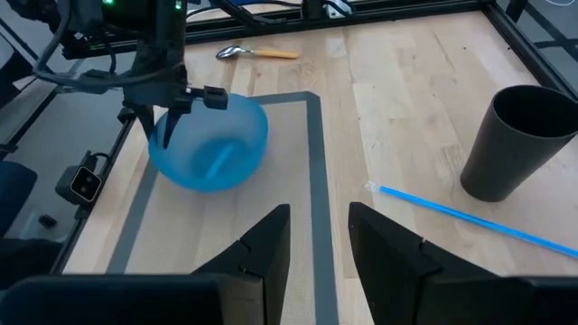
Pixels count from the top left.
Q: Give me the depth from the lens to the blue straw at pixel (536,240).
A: 32.8 cm.
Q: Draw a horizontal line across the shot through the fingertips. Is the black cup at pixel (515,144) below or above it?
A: Above.
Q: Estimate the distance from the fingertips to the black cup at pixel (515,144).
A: 27.2 cm.
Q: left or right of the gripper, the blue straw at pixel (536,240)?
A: Right.
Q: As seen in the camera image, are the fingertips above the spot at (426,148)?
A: No.
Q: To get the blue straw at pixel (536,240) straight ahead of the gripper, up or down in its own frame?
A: Down.
